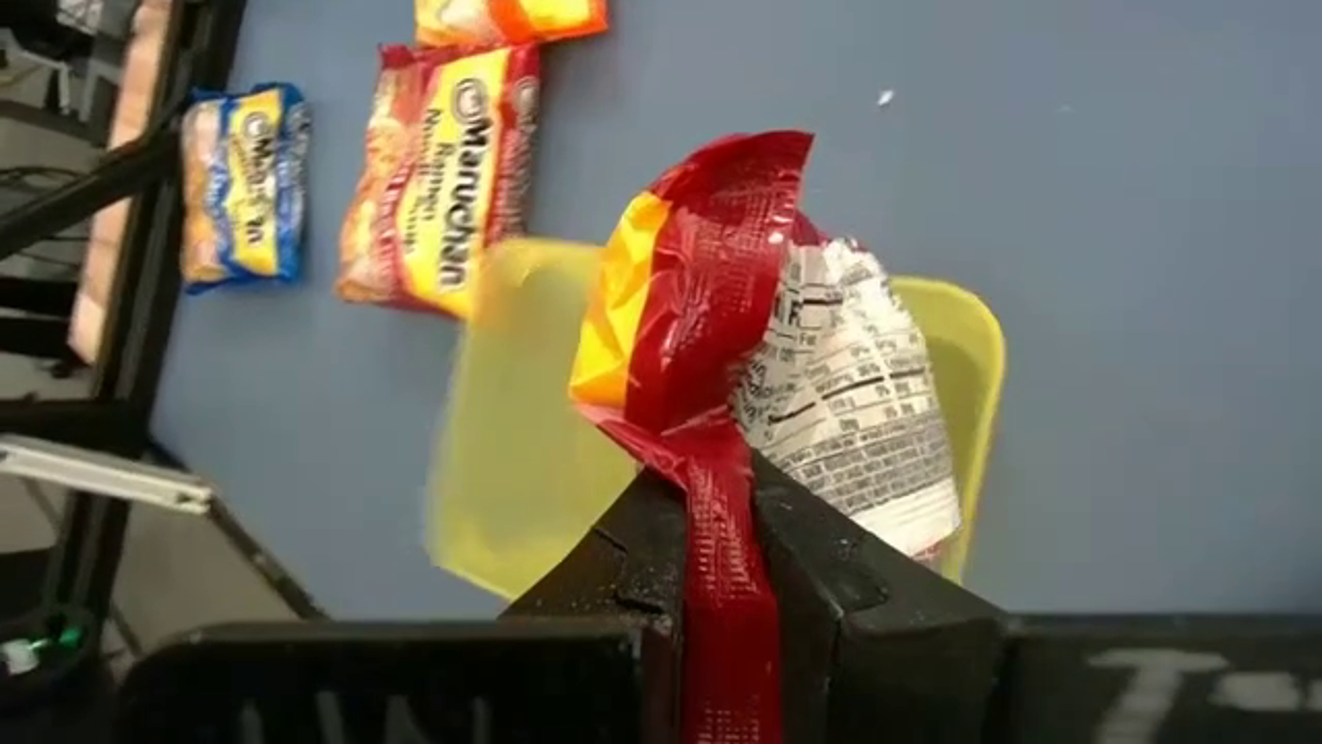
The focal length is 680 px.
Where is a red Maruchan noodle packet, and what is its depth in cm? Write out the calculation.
Position in the image: (443, 187)
Edge pixels: (420, 309), (460, 47)
Apparent size = √((460 − 420)² + (309 − 47)²) = 265 px
True size ≈ 12.7 cm
Distance = focal length × true size ÷ apparent size = 680 × 12.7 ÷ 265 = 32.6 cm
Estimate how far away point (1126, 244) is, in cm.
20.5
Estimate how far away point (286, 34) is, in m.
0.45
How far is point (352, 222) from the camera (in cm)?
34.2
